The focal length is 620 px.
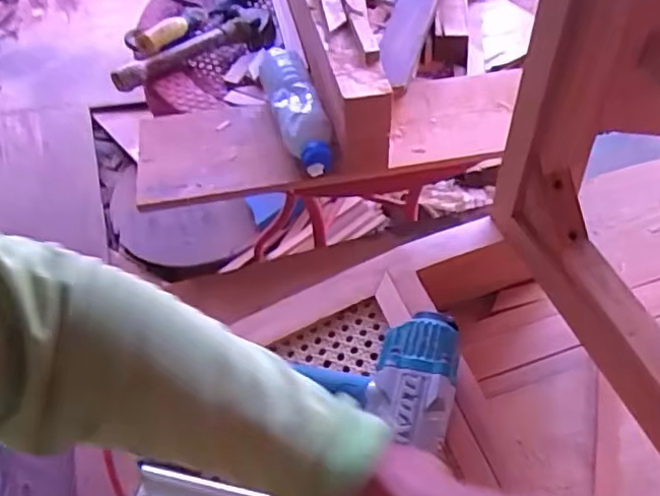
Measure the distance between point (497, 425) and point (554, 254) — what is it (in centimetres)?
17.1

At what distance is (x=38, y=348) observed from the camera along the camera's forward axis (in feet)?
1.01

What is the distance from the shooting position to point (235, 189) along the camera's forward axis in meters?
0.67

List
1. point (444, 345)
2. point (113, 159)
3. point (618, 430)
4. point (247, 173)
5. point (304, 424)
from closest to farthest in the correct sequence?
point (304, 424)
point (444, 345)
point (618, 430)
point (247, 173)
point (113, 159)

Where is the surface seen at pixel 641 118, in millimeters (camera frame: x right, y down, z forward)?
(273, -113, 529)

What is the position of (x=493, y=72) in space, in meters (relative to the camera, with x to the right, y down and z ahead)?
(0.216, -0.229, 0.804)

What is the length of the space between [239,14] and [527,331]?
56.5cm

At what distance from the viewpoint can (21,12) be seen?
6.185 ft

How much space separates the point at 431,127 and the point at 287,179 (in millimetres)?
186

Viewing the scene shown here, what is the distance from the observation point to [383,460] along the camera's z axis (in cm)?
31.4

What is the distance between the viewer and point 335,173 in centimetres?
68.2

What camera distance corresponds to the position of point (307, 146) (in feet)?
2.16

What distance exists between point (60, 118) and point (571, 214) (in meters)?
1.46

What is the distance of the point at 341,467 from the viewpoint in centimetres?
30.5

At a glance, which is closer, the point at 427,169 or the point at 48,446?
the point at 48,446

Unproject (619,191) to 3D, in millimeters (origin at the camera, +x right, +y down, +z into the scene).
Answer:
(367, -71, 761)

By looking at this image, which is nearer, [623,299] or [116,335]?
[116,335]

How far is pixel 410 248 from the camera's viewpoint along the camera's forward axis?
607 millimetres

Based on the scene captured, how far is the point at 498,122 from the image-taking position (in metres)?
0.74

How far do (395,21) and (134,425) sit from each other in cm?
70.7

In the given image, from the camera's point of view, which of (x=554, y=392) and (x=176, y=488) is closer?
(x=176, y=488)

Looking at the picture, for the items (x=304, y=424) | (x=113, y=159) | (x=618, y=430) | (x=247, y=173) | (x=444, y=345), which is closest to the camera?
(x=304, y=424)

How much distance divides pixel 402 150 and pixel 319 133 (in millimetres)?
108
